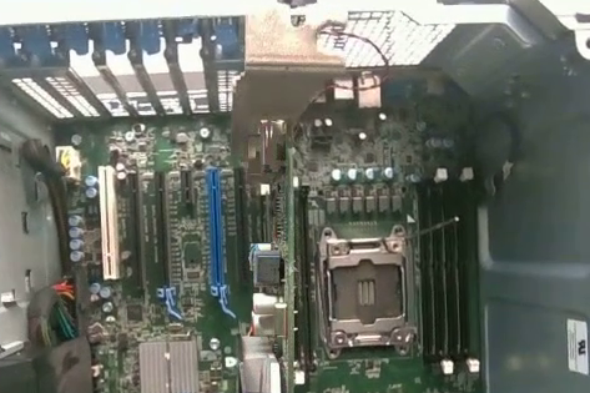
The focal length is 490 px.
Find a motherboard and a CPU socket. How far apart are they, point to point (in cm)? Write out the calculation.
Motherboard: at (328, 240), depth ≈ 38.6 cm
CPU socket: at (363, 287), depth ≈ 38.6 cm
Gap across the image ≈ 4.6 cm
Depth gap = 38.6 − 38.6 = 0.0 cm
Total distance = √(gap across the image² + depth gap²) = √(4.6² + 0.0²) = 4.6 cm
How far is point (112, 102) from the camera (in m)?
0.346
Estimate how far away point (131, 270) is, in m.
0.384
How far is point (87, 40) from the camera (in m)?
0.268
